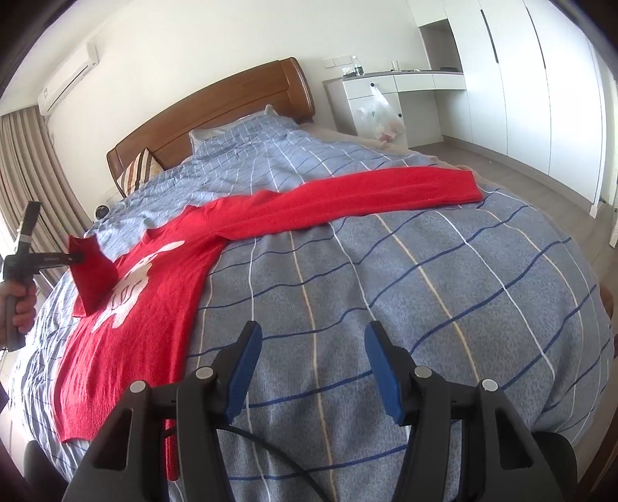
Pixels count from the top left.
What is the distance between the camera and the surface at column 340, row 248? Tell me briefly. Close to 23.3 centimetres.
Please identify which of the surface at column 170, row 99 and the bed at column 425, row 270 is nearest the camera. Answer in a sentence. The bed at column 425, row 270 is in front.
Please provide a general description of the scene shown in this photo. The photo shows a bedroom in which a red long-sleeved garment with a pale printed design is spread out on a bed. A hand at the left edge holds a dark gripping device that has hold of part of the garment, while dark gripper jaws with blue-grey pads appear in the foreground. White cabinets, a wall-mounted air conditioner and curtains are visible around the room.
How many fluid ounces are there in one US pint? 16 US fluid ounces.
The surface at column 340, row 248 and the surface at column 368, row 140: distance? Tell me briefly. Roughly 63.8 centimetres in a straight line.
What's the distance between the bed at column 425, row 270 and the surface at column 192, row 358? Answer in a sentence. It's about 19.4 centimetres.
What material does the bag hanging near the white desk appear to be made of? It appears to be made of thin, translucent plastic.
